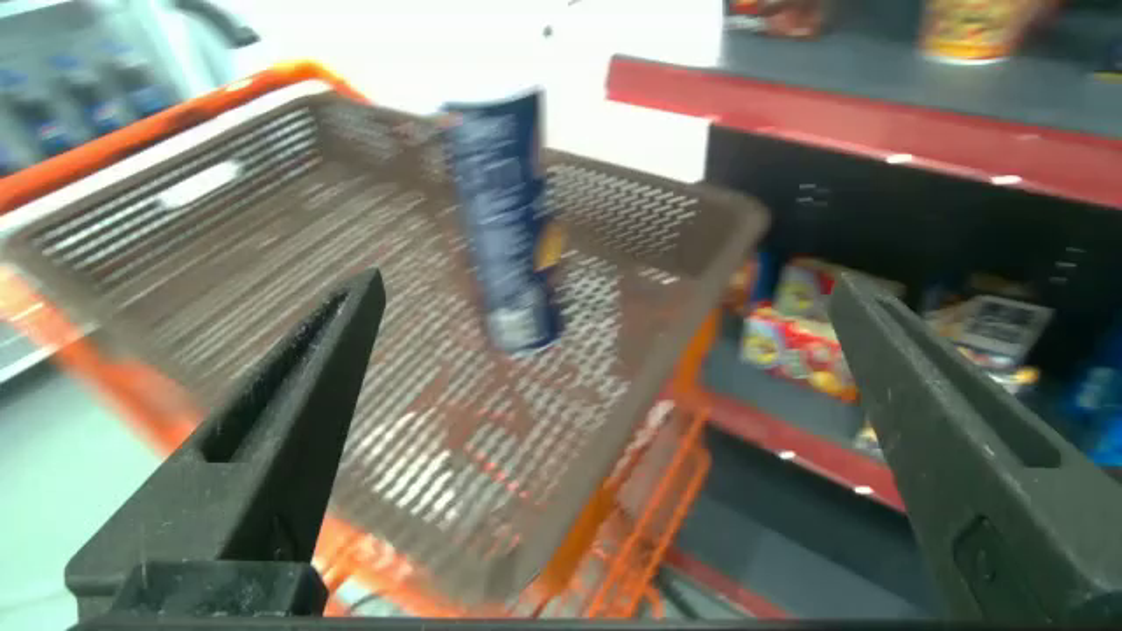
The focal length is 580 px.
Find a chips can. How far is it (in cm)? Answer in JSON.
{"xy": [505, 221], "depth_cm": 36.6}
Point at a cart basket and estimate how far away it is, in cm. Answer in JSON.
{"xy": [158, 193], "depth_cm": 55.5}
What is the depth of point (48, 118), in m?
1.35
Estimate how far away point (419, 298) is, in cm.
54.3
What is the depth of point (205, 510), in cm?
7.0
